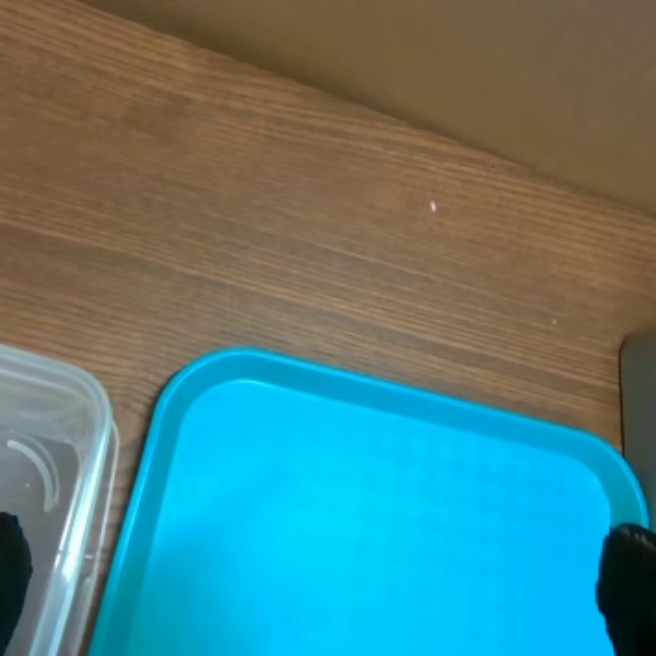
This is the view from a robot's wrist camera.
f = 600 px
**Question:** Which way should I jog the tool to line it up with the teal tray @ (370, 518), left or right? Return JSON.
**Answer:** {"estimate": "right"}

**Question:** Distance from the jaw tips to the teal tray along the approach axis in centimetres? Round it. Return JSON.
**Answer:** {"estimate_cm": 18}

